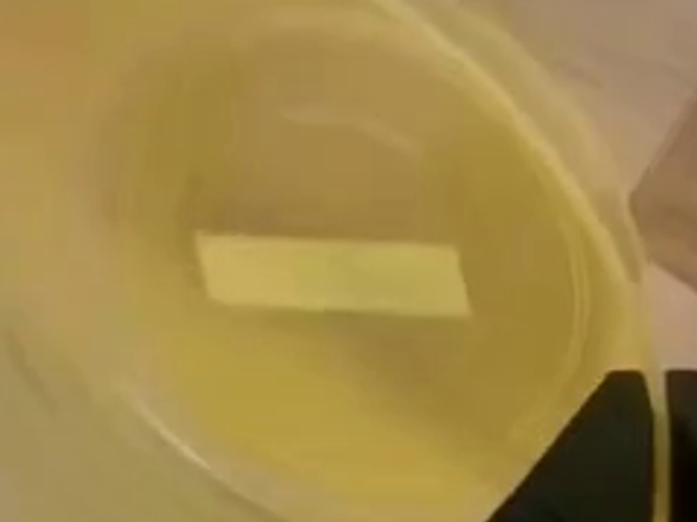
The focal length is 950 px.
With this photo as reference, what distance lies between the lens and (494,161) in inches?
5.40

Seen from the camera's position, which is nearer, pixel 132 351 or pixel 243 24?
pixel 243 24

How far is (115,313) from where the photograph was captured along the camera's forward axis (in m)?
0.169

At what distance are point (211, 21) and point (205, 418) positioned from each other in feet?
0.214

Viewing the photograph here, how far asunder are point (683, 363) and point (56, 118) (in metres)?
0.104

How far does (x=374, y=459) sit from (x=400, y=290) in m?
0.030

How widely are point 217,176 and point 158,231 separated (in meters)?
0.014

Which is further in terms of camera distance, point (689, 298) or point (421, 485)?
point (421, 485)

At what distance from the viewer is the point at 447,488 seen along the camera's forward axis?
155mm

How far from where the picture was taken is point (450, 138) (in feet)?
0.457

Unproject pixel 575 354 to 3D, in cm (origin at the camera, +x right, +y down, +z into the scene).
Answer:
(3.4, 1.4, 14.0)

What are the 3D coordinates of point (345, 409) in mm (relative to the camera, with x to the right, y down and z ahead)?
(0, 24, 160)

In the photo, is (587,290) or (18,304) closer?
(587,290)

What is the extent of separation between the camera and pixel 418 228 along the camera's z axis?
14.6cm

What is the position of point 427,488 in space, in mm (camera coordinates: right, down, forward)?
(13, 37, 157)

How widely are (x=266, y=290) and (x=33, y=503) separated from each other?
51mm

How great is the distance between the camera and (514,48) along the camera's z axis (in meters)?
0.134

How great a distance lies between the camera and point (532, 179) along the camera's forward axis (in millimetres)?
135

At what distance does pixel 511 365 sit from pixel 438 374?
0.012 metres

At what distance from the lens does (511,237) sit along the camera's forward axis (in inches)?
5.48

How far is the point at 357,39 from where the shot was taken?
140mm
